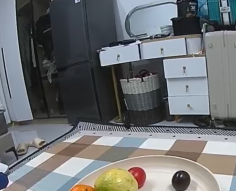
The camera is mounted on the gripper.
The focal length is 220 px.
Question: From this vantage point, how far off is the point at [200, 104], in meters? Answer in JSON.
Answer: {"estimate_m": 1.661}

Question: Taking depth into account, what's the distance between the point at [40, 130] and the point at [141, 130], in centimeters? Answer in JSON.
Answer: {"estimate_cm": 148.2}

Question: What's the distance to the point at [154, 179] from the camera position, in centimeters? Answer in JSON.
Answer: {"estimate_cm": 29.4}

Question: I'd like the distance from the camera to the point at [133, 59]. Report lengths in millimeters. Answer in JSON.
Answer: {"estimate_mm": 1871}

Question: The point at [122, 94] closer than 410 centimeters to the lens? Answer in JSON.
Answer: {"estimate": true}

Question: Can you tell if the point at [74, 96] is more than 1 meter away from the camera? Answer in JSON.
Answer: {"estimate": true}

